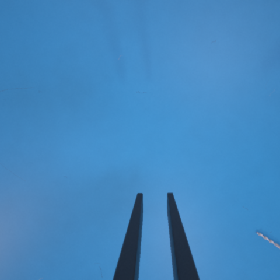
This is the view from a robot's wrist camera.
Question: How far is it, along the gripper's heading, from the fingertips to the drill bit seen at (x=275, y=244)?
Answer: 6.5 cm along the approach axis.

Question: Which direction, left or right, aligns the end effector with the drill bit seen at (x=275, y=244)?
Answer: Looks like right.

